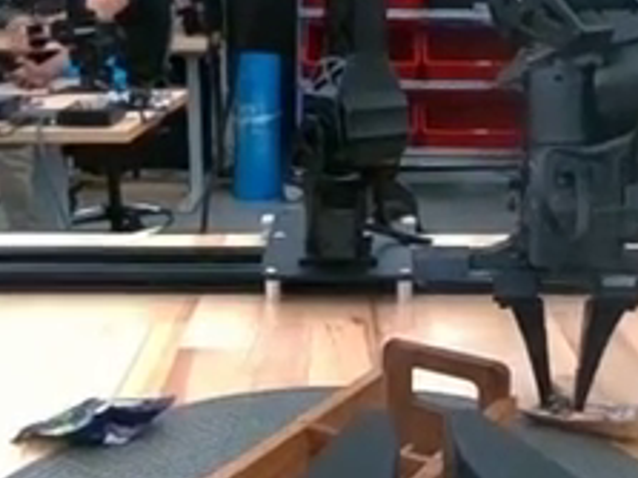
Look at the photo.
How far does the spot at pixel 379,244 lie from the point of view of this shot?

80.6 cm

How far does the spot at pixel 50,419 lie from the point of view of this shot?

54.3 cm

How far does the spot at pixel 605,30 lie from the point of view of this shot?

50.2 cm

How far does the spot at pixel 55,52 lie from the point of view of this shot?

263.5 cm

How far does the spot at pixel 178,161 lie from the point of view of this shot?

392.4 cm

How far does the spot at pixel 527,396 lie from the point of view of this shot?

57.1 cm

